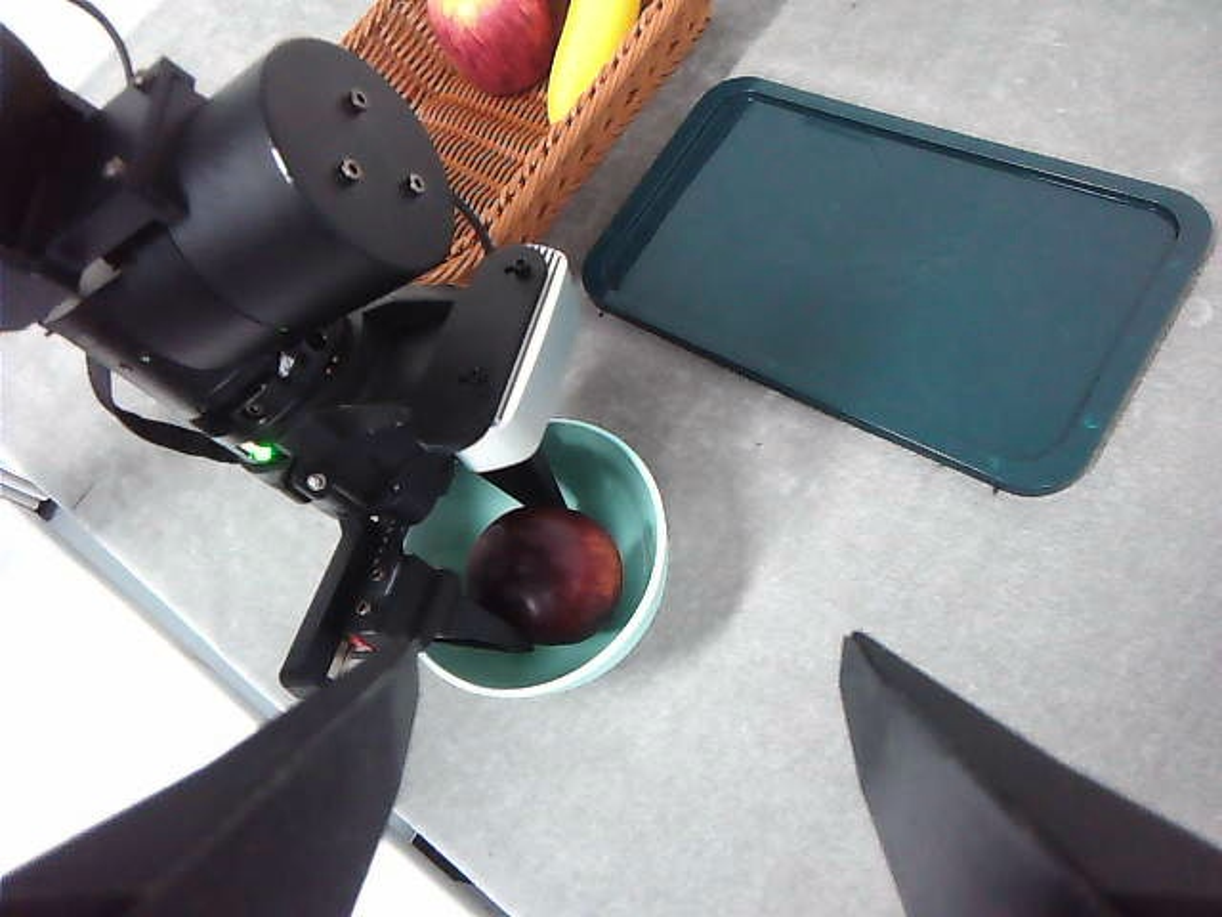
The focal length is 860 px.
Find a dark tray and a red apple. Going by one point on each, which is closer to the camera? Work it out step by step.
Dark tray: pixel (961, 295), depth ≈ 40.2 cm
Red apple: pixel (545, 568), depth ≈ 33.1 cm
Compare the depths: 33.1 < 40.2
Closer to the camera: red apple
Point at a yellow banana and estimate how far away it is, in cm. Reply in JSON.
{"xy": [569, 81], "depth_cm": 47.1}
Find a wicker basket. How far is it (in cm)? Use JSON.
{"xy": [545, 167], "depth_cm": 43.4}
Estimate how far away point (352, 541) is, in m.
0.292
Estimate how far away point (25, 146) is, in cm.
19.7
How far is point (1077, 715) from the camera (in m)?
0.321
